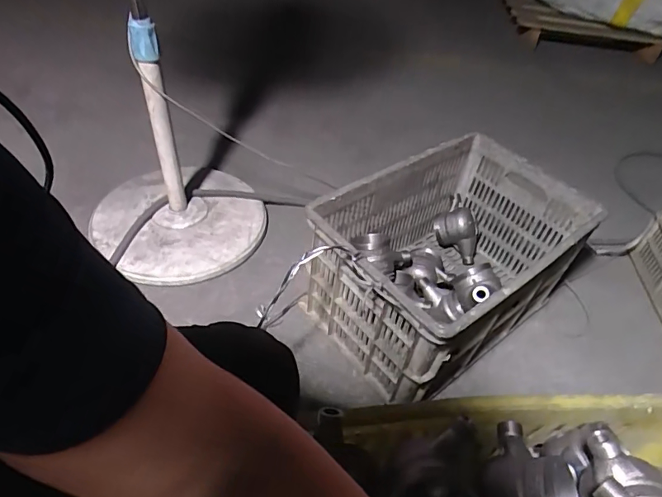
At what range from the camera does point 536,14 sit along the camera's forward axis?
1535mm

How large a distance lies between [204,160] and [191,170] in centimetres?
6.4

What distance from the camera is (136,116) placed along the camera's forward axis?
1.222m

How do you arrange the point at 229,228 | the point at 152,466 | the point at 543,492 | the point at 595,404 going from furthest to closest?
1. the point at 229,228
2. the point at 595,404
3. the point at 543,492
4. the point at 152,466

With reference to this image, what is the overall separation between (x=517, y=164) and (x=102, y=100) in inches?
41.78

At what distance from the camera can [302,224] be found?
1079 millimetres

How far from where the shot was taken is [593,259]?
1093mm

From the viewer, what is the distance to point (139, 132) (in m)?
1.268

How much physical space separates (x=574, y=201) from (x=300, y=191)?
0.617m

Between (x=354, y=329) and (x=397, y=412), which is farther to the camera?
(x=354, y=329)

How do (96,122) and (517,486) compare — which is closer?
(517,486)

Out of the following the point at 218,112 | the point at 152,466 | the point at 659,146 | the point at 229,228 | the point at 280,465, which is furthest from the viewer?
the point at 659,146

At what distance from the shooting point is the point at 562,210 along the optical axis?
2.847 feet

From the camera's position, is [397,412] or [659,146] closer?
[397,412]

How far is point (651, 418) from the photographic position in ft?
1.758

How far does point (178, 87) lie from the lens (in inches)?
52.70

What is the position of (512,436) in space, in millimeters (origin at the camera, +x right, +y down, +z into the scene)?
(190, 197, 482)

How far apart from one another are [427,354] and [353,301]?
0.181 meters

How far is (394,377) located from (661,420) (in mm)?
363

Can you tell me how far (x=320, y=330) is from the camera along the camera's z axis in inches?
35.19

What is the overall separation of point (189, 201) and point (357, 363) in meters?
0.529

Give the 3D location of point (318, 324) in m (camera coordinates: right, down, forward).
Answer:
(-0.025, 0.149, 0.899)

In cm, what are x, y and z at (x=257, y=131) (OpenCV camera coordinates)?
(-19.7, -31.5, 123.9)
